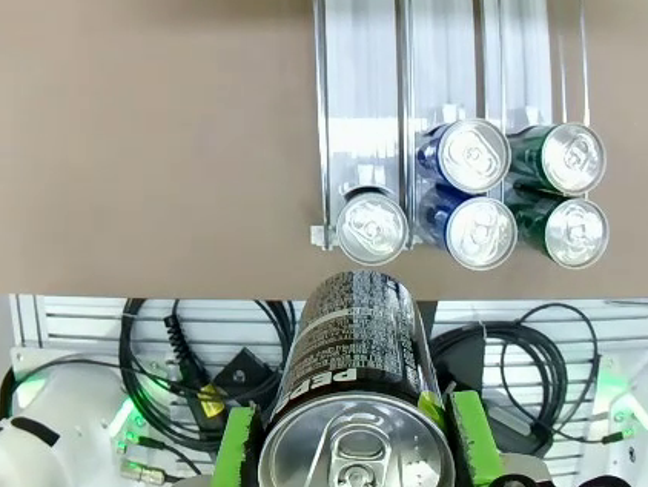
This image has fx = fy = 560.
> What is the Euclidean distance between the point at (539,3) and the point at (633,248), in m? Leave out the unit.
0.265
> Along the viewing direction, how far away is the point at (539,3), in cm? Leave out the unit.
47.9
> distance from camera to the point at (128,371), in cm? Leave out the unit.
68.3
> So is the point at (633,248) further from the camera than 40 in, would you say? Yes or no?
no
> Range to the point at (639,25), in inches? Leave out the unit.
19.0
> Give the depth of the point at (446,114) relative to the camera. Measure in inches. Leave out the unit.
19.6
